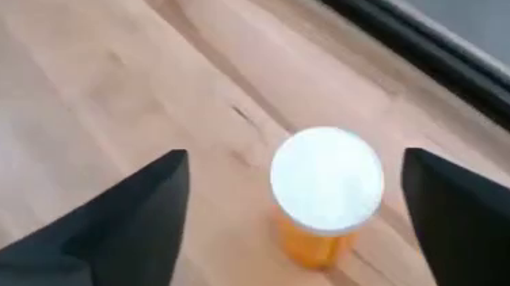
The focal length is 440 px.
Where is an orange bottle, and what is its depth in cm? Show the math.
Pixel: (326, 191)
Endpoints: (273, 197), (381, 197)
Span in pixels = 381 - 273 = 108 px
True span ≈ 4.2 cm
Distance from the camera = focal length * true span / span in pixels = 440 * 4.2 / 108 = 17.1 cm
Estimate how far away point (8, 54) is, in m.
0.301
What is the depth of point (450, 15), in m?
1.558
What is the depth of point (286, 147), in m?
0.183
